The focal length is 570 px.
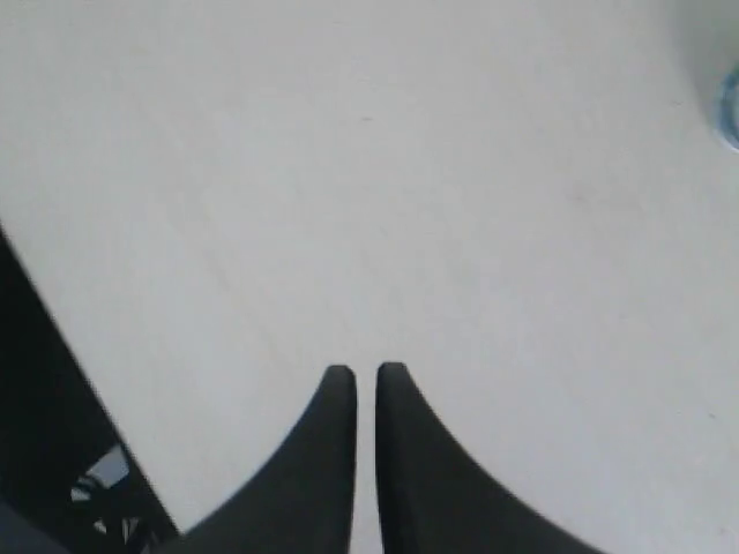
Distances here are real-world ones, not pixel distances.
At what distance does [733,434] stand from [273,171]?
0.220m

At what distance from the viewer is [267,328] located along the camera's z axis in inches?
10.01

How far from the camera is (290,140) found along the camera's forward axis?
0.793ft

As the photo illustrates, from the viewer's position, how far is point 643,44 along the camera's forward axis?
21.9 cm

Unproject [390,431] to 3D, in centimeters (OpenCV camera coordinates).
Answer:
(0.4, 2.8, 8.8)

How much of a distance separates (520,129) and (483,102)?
19mm

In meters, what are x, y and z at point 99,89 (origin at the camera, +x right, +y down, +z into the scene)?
(-0.116, -0.071, 0.249)

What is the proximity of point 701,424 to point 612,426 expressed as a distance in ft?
0.114

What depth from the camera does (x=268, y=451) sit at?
0.263 metres

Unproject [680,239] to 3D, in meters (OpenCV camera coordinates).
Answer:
(0.124, -0.005, 0.227)

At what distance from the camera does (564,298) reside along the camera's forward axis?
9.28 inches

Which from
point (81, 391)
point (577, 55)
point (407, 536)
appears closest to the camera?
point (407, 536)

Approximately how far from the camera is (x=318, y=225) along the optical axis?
0.245 meters

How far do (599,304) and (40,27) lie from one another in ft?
0.871

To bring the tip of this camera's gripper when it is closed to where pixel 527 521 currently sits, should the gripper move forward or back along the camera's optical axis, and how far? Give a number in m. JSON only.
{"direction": "back", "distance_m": 0.055}

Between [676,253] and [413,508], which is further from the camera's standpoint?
[676,253]

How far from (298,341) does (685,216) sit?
16.7 centimetres

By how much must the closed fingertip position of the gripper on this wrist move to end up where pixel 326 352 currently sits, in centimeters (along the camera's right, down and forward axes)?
(-1.8, 1.2, 13.2)

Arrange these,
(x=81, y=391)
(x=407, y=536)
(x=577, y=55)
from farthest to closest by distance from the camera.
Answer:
1. (x=81, y=391)
2. (x=577, y=55)
3. (x=407, y=536)

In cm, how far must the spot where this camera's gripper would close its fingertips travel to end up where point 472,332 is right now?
13.1

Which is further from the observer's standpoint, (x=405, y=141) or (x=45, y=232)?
(x=45, y=232)

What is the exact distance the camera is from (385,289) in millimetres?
245

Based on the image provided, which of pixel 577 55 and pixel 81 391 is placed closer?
pixel 577 55

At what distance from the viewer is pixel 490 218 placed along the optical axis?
23.5 cm

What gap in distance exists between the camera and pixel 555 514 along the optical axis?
0.249 meters

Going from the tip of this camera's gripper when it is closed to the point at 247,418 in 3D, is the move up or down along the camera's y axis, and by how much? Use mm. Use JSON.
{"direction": "down", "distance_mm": 44}

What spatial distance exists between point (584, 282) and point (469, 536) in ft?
0.623
